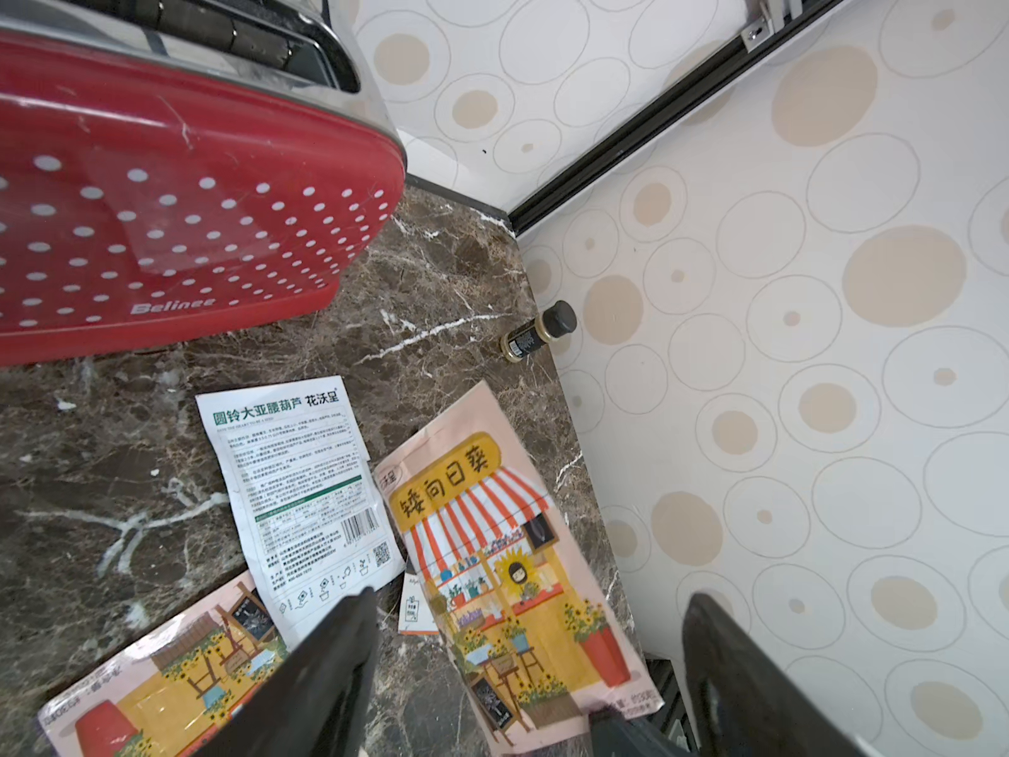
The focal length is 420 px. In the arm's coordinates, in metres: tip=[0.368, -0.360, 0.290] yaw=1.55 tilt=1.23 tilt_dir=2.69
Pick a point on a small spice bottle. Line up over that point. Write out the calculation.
Small spice bottle: pixel (552, 324)
Where the gripper would land: (170, 646)
Error right in the image ≈ 0.255 m
Error up in the image ≈ 0.323 m
Image right, in the arm's axes = (cos(yaw), sin(yaw)) = (cos(1.55), sin(1.55)) = (0.021, 1.000)
Image up, in the arm's axes = (-sin(yaw), cos(yaw)) = (-1.000, 0.021)
Move = error right · image right + error up · image up = 0.255 · (0.021, 1.000) + 0.323 · (-1.000, 0.021) = (-0.318, 0.262) m
New position = tip + move = (0.368, -0.360) + (-0.318, 0.262) = (0.050, -0.098) m
Distance to move = √((-0.318)² + 0.262²) = 0.412 m
Already lined up (within 0.02 m)? 0.412 ≥ 0.02, so no
